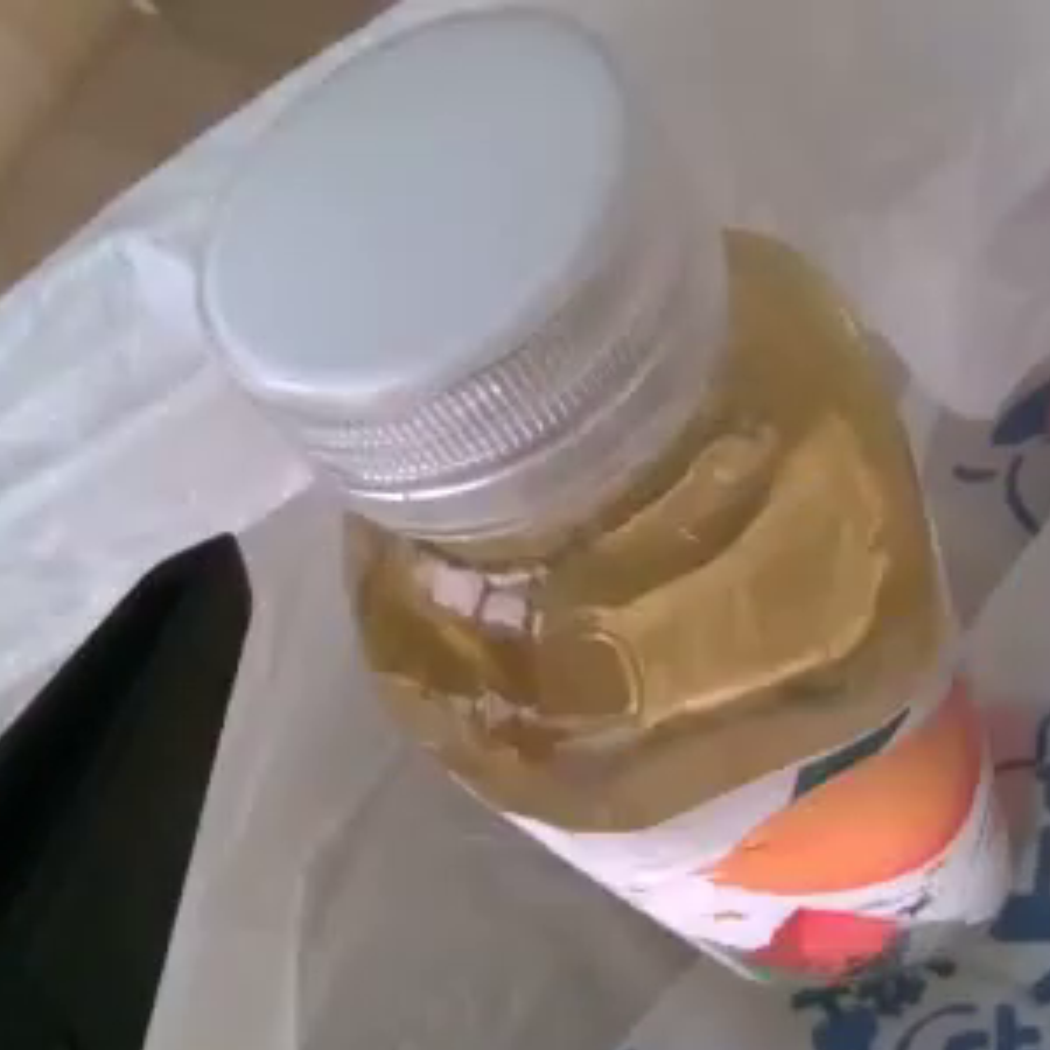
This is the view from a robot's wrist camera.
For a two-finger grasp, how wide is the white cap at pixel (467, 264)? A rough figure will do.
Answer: 0.03 meters
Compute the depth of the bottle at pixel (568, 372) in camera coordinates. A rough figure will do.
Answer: 0.07 meters
